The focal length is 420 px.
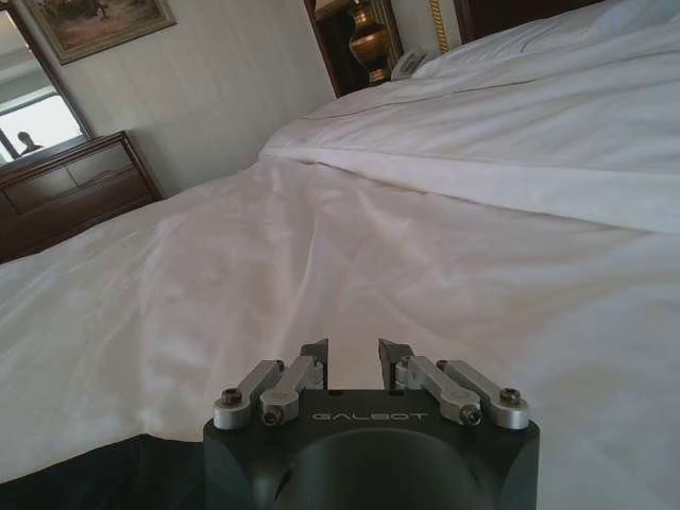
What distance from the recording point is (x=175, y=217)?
922 millimetres

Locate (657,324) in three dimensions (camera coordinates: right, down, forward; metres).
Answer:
(0.183, 0.037, 0.234)

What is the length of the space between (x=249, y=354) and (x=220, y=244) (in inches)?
11.76

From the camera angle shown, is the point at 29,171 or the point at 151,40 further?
the point at 151,40

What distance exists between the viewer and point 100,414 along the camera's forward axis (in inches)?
14.51

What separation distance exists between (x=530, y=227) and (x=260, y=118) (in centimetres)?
314.5

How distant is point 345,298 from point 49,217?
2.762 m

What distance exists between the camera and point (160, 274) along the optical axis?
60.8cm

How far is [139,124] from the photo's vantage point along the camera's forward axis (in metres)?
2.962

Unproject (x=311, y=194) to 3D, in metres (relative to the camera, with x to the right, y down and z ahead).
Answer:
(-0.040, -0.109, 0.713)

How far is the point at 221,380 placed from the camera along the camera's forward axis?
353 millimetres

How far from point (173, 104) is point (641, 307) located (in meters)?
3.281

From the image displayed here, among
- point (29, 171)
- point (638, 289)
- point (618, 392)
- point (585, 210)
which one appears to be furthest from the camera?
point (29, 171)

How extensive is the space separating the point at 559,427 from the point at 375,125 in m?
0.598

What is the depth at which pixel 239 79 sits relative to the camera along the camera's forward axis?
311.0cm

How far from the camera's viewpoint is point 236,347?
38.6cm

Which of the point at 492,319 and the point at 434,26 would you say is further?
the point at 434,26

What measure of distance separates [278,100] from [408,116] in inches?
111.91

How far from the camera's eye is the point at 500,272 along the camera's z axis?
339mm

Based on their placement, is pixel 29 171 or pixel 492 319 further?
pixel 29 171

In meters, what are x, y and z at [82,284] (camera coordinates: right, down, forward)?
(-0.443, 0.045, 0.724)

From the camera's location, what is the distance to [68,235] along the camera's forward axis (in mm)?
2574

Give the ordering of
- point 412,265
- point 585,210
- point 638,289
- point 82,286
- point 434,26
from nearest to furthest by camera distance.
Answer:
point 638,289 → point 585,210 → point 412,265 → point 82,286 → point 434,26
